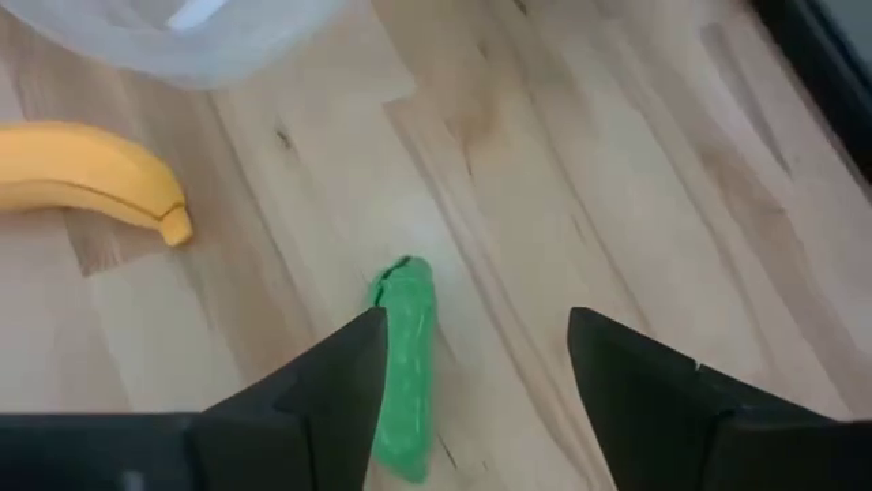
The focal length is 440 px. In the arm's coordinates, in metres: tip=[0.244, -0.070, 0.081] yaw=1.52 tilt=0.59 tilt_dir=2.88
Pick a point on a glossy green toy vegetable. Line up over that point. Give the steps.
Glossy green toy vegetable: pixel (401, 288)
Spot straight below the gripper: (437, 335)
Error right in the image ≈ -0.016 m
Error up in the image ≈ 0.018 m
Image right, in the arm's axes = (cos(yaw), sin(yaw)) = (cos(1.52), sin(1.52)) = (0.051, 0.999)
Image up, in the arm's axes = (-sin(yaw), cos(yaw)) = (-0.999, 0.051)
Move = error right · image right + error up · image up = -0.016 · (0.051, 0.999) + 0.018 · (-0.999, 0.051) = (-0.019, -0.015) m
Goal = tip + move = (0.244, -0.070) + (-0.019, -0.015) = (0.225, -0.085) m
Distance to move = √((-0.019)² + (-0.015)²) = 0.024 m
Lined up to begin with (within 0.02 m)? 0.024 ≥ 0.02, so no
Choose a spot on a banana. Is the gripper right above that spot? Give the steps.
Banana: pixel (71, 165)
Spot straight below the gripper: (437, 335)
Error right in the image ≈ -0.144 m
Error up in the image ≈ 0.063 m
Image right, in the arm's axes = (cos(yaw), sin(yaw)) = (cos(1.52), sin(1.52)) = (0.051, 0.999)
Image up, in the arm's axes = (-sin(yaw), cos(yaw)) = (-0.999, 0.051)
Move = error right · image right + error up · image up = -0.144 · (0.051, 0.999) + 0.063 · (-0.999, 0.051) = (-0.070, -0.141) m
Goal = tip + move = (0.244, -0.070) + (-0.070, -0.141) = (0.174, -0.211) m
Distance to move = √((-0.070)² + (-0.141)²) = 0.157 m
Lined up (within 0.02 m)? 0.157 ≥ 0.02, so no
